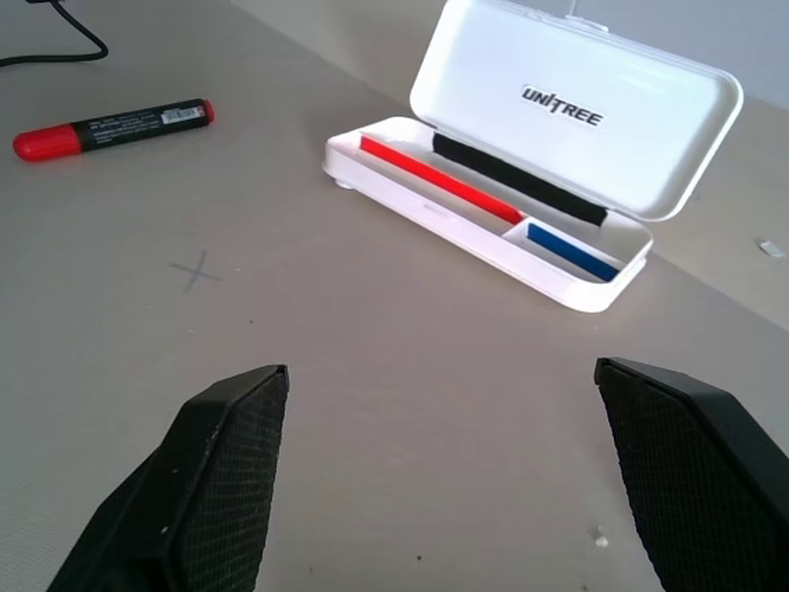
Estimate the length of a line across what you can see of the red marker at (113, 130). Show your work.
Real size ≈ 12.3 cm
Endpoints: (16, 150), (213, 110)
Apparent size = sqrt((213 - 16)^2 + (150 - 110)^2) = 201 px
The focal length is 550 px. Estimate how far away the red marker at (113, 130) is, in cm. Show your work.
Distance from the camera = focal length * real size / apparent size = 550 * 12.3 / 201 = 33.7 cm
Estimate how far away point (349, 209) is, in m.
0.328
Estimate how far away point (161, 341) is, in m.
0.240
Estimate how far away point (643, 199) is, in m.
0.314
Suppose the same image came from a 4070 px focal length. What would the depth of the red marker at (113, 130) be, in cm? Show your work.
Distance from the camera = focal length * real size / apparent size = 4070 * 12.3 / 201 = 249.1 cm
